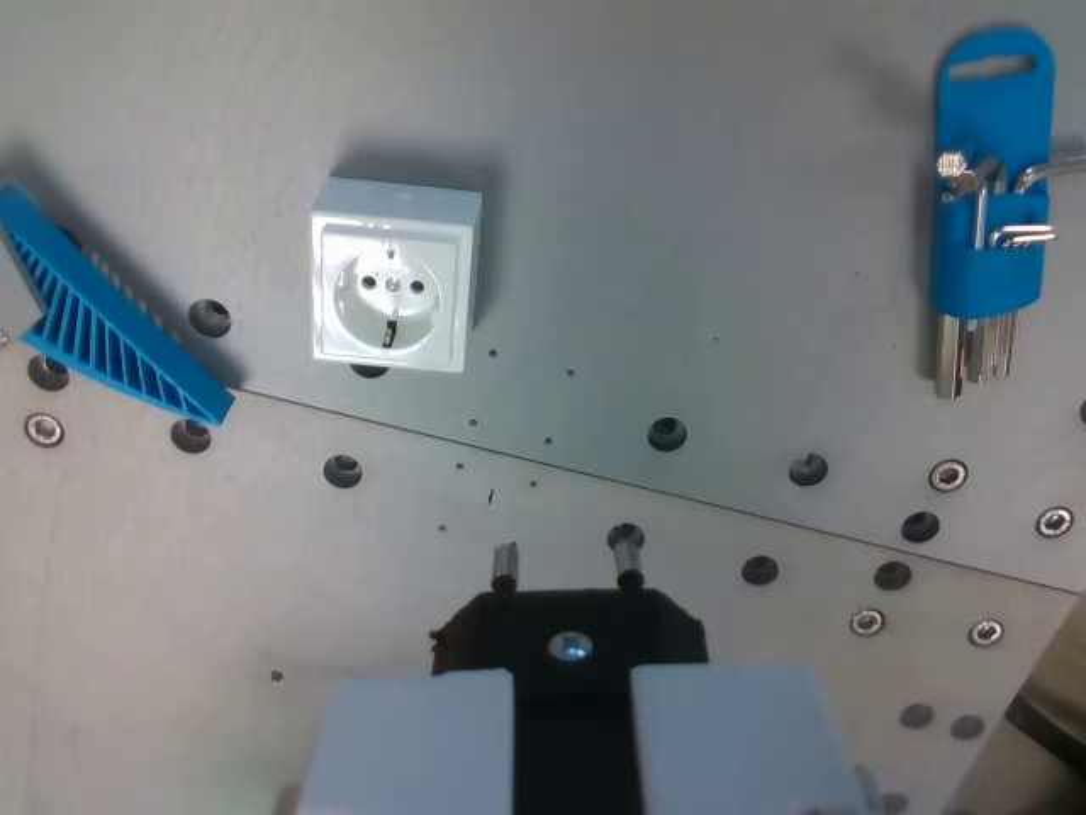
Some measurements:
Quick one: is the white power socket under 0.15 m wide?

Yes

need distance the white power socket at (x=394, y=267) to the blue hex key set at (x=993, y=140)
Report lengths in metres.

Close to 0.242 m.

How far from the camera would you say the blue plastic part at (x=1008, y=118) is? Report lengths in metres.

Somewhere near 0.407 m.

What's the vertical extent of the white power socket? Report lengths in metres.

It stands 0.051 m high.

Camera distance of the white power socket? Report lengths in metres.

Maybe 0.399 m.

